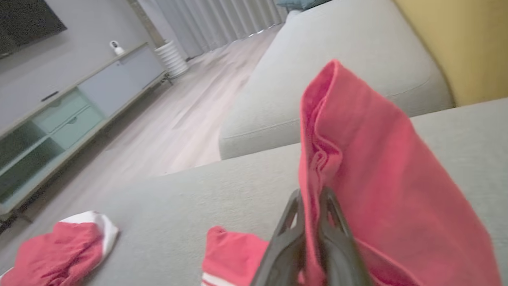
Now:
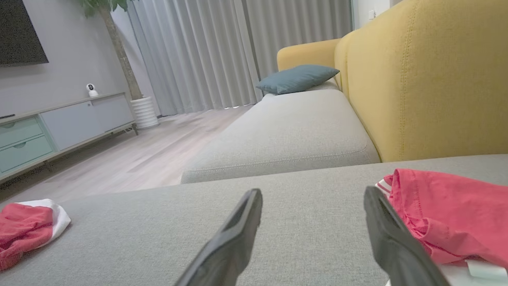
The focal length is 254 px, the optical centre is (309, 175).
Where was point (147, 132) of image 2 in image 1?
[180, 80]
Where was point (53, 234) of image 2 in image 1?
[104, 251]
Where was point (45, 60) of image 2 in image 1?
[63, 28]
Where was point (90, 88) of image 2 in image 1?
[114, 45]
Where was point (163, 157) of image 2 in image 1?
[201, 107]
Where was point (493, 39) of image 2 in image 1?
out of view
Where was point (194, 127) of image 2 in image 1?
[223, 65]
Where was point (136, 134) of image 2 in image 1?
[171, 84]
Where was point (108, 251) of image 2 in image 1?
[156, 277]
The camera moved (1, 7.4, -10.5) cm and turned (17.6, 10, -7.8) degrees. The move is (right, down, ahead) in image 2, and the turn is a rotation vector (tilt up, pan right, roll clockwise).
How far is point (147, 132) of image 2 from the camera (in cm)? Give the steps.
In image 1: (180, 80)
Lens distortion: small
Without the rotation = (180, 80) rotated by (-17.6, -10, 7.8) degrees = (141, 137)
Disparity in x = 141 - 147 = -6 px, too small to triangulate
Depth ≈ 297.3 cm
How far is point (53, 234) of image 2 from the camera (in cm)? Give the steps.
In image 1: (104, 251)
Lens distortion: too large to triangulate
Depth ≈ 36.6 cm
